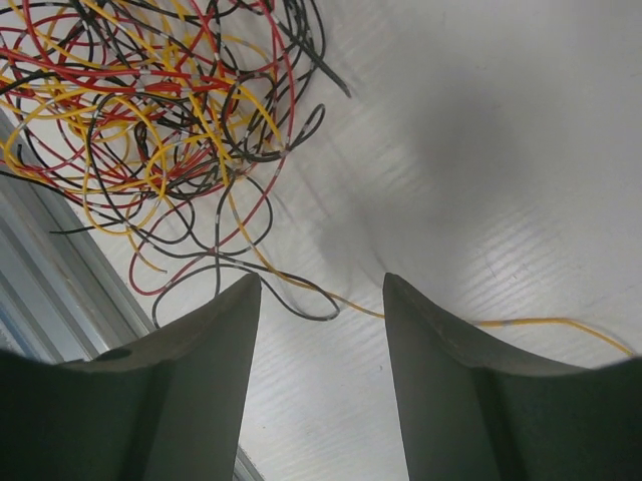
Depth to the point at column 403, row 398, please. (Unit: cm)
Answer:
11.3 centimeters.
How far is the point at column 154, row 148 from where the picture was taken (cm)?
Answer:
Maybe 19.9 centimeters.
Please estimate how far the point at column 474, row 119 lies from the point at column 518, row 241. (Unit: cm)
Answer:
Approximately 5.6 centimeters.
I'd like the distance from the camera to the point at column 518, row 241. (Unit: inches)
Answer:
6.7 inches or so.
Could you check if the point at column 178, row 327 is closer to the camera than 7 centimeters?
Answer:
No.
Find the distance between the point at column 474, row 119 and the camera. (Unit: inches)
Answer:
I'd estimate 6.5 inches.
